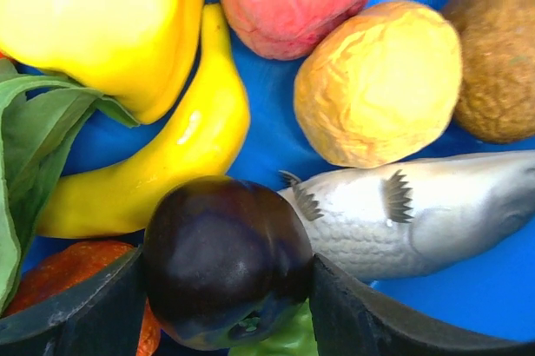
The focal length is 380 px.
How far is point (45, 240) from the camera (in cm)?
19.2
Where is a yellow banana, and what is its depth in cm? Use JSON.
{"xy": [105, 199], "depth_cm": 16.6}
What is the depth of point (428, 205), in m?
0.14
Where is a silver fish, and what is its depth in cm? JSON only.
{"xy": [401, 217], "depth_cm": 14.2}
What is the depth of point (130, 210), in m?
0.17
